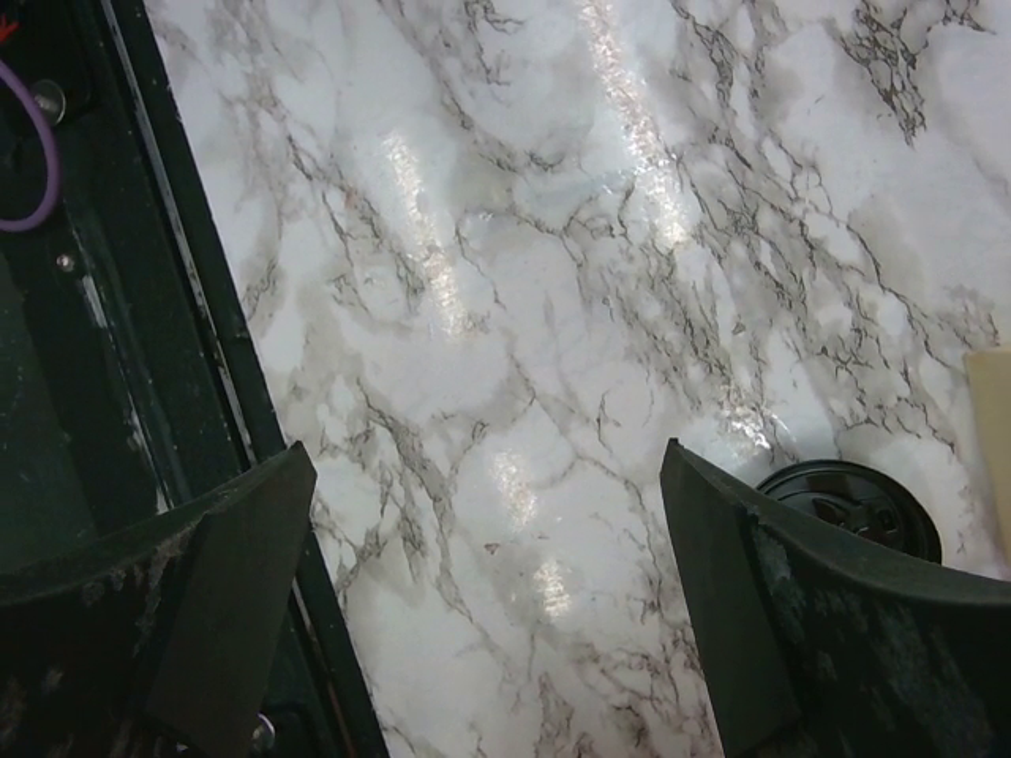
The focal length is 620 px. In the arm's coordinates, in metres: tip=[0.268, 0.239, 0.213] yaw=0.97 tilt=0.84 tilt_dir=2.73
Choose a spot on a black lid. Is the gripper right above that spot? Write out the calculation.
Black lid: at (850, 496)
Spot straight below the gripper: (574, 397)
Gap right in the image ~ 0.137 m
Gap up in the image ~ -0.046 m
Image right, in the arm's axes = (cos(yaw), sin(yaw)) = (cos(0.97), sin(0.97)) = (0.565, 0.825)
Image up, in the arm's axes = (-sin(yaw), cos(yaw)) = (-0.825, 0.565)
Move = gap right * image right + gap up * image up = 0.137 * (0.565, 0.825) + (-0.046) * (-0.825, 0.565) = (0.115, 0.087) m
Target = tip + move = (0.268, 0.239) + (0.115, 0.087) = (0.383, 0.326) m
Length of the move = sqrt(0.115**2 + 0.087**2) = 0.144 m
Lined up (within 0.02 m)? 0.144 >= 0.02, so no
